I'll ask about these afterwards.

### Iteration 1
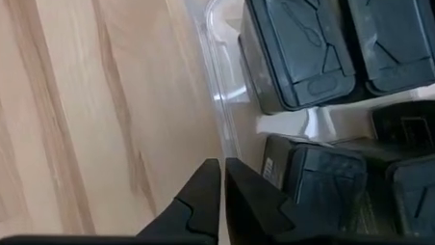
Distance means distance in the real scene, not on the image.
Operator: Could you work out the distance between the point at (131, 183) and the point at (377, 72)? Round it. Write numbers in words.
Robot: Sixteen centimetres.

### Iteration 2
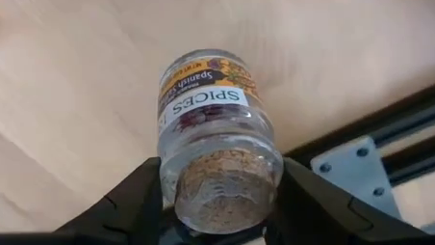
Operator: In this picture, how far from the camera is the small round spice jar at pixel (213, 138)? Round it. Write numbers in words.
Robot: Eight centimetres.
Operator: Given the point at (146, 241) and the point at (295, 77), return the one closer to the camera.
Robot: The point at (146, 241).
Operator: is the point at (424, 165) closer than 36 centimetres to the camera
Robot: Yes.
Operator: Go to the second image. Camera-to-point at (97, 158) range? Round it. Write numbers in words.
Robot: Twenty-six centimetres.

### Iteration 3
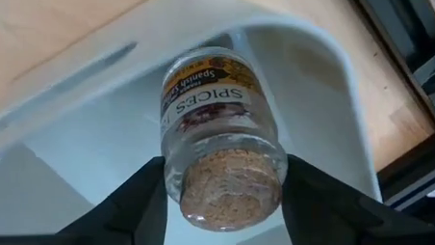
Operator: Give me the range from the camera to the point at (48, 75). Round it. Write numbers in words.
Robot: Thirteen centimetres.
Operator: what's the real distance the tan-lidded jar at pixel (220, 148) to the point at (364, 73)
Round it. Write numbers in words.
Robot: Twelve centimetres.

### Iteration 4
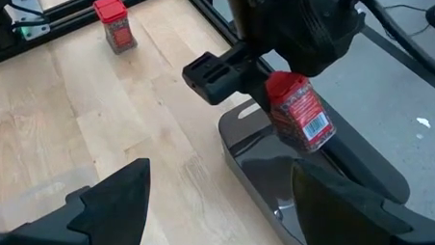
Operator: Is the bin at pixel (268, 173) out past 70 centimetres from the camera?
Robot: No.
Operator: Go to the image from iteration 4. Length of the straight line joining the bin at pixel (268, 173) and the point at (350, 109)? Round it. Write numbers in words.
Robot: One hundred twenty-one centimetres.
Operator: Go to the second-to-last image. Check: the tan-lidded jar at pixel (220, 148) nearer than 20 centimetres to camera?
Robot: Yes.
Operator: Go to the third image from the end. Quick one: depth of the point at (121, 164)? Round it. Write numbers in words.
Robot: Twenty-seven centimetres.
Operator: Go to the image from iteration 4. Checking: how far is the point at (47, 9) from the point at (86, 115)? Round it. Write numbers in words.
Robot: Thirty-one centimetres.
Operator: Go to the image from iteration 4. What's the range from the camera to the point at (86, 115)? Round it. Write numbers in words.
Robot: Fifty centimetres.
